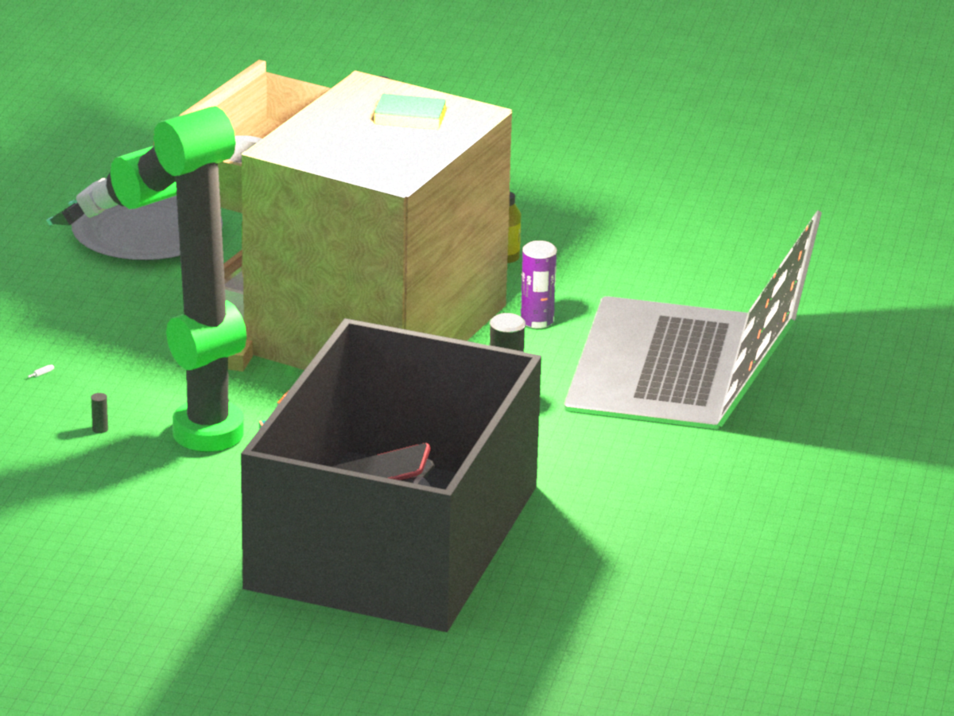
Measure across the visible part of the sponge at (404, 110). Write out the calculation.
Physical span ≈ 10.5 cm
Endpoints: (375, 108), (443, 114)
Span in the image = sqrt((443 - 375)^2 + (114 - 108)^2) = 68 px
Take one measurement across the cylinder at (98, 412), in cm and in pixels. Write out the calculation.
Physical span ≈ 6.2 cm
Endpoints: (98, 392), (100, 433)
Span in the image = sqrt((100 - 98)^2 + (433 - 392)^2) = 41 px
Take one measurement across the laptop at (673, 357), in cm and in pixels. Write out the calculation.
Physical span ≈ 39.3 cm
Endpoints: (565, 401), (798, 307)
Span in the image = sqrt((798 - 565)^2 + (401 - 307)^2) = 251 px
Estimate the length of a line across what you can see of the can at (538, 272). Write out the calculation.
Physical span ≈ 14.2 cm
Endpoints: (537, 329), (540, 241)
Span in the image = sqrt((540 - 537)^2 + (329 - 241)^2) = 88 px
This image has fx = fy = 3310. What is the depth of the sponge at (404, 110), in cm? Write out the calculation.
Depth = focal length * physical span / span in the image = 3310 * 10.5 / 68 = 511.1 cm
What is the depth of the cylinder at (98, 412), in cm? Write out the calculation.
Depth = focal length * physical span / span in the image = 3310 * 6.2 / 41 = 500.5 cm
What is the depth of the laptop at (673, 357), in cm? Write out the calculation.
Depth = focal length * physical span / span in the image = 3310 * 39.3 / 251 = 518.3 cm
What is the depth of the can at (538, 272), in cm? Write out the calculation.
Depth = focal length * physical span / span in the image = 3310 * 14.2 / 88 = 534.1 cm
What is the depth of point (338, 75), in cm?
603.7
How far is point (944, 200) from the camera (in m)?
5.655
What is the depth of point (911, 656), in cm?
447.2
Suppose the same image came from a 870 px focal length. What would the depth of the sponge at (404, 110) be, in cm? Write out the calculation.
Depth = focal length * physical span / span in the image = 870 * 10.5 / 68 = 134.3 cm
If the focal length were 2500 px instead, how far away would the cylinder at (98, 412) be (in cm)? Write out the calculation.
Depth = focal length * physical span / span in the image = 2500 * 6.2 / 41 = 378.0 cm
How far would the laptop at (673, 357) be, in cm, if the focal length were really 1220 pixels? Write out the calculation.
Depth = focal length * physical span / span in the image = 1220 * 39.3 / 251 = 191.0 cm
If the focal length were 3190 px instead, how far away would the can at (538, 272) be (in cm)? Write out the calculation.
Depth = focal length * physical span / span in the image = 3190 * 14.2 / 88 = 514.8 cm
